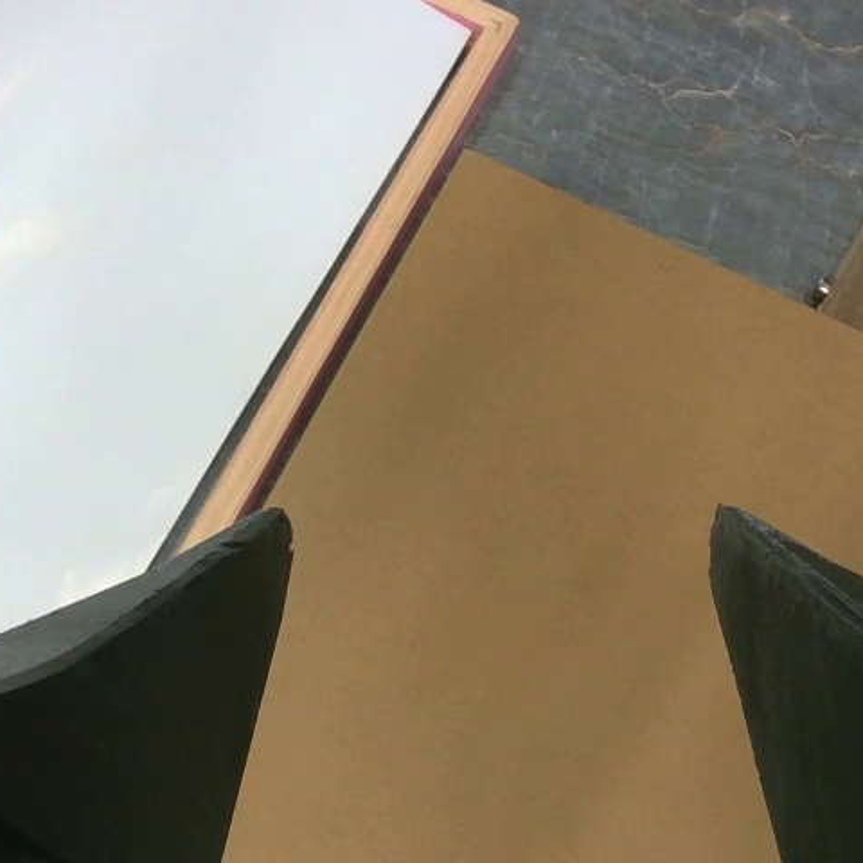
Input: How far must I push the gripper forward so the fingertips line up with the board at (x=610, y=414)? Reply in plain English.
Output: The board at (x=610, y=414) lies ahead of the gripper tips, along the gripper axis, by 15.4 centimeters.
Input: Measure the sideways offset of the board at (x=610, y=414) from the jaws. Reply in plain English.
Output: Lining my fingers up with the board at (x=610, y=414) takes a sideways move of 5.1 centimeters to the right.
